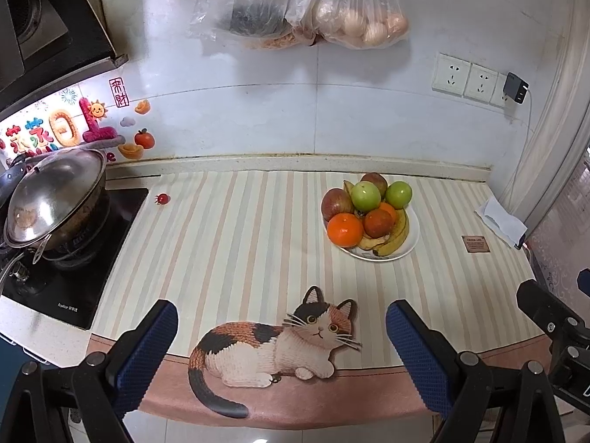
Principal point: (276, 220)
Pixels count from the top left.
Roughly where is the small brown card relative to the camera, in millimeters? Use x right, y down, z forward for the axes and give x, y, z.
[449, 45, 500]

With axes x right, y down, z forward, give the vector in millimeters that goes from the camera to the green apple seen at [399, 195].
[237, -59, 494]

